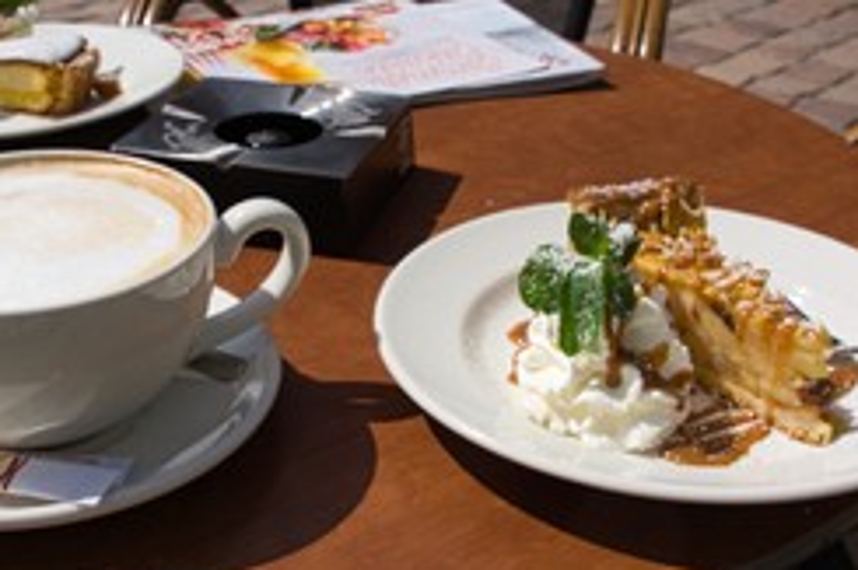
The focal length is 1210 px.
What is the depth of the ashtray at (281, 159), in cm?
63.8
